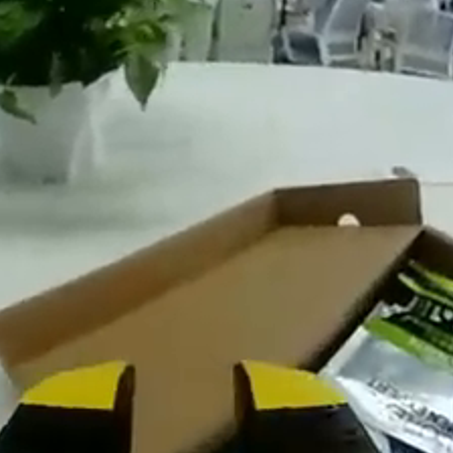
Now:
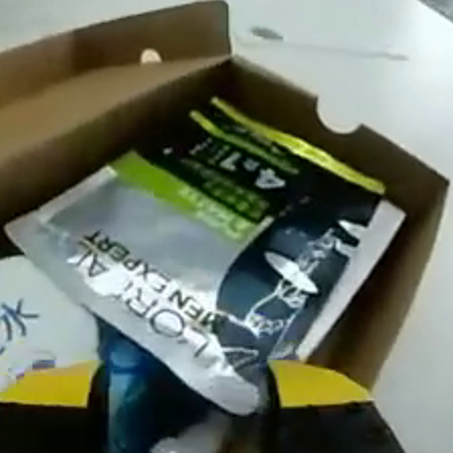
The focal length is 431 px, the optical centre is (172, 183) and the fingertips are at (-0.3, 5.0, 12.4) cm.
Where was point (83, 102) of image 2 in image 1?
[323, 272]
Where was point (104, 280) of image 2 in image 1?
[387, 411]
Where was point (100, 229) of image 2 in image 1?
[374, 377]
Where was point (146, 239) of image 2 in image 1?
[404, 380]
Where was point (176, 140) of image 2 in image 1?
[392, 298]
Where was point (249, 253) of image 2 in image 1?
out of view
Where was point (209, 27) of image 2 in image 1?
[404, 200]
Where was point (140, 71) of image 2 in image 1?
[348, 237]
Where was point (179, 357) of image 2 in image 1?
[440, 452]
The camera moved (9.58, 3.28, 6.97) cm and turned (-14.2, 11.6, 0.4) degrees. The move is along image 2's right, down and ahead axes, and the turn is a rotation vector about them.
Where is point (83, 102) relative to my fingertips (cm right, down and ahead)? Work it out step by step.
In image 1: (323, 272)
Lens distortion: too large to triangulate
Depth by eye: about 22.0 cm
Right of the camera: about -4.6 cm
Down from the camera: about -4.3 cm
From the fingertips = (right, down, depth) - fingertips = (-4.6, -4.3, 22.0) - (-0.3, 5.0, 12.4) = (-4.3, -9.3, 9.6) cm
Between the fingers? no
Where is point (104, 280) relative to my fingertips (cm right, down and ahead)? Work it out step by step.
In image 1: (387, 411)
Lens distortion: too large to triangulate
Depth by eye: about 15.3 cm
Right of the camera = (x - centre x) * depth / focal length = (104 - 172) * 15.3 / 431 = -2.4 cm
Down from the camera = (y - centre y) * depth / focal length = (280 - 183) * 15.3 / 431 = 3.4 cm
From the fingertips = (right, down, depth) - fingertips = (-2.4, 3.4, 15.3) - (-0.3, 5.0, 12.4) = (-2.1, -1.6, 2.9) cm
Between the fingers? no
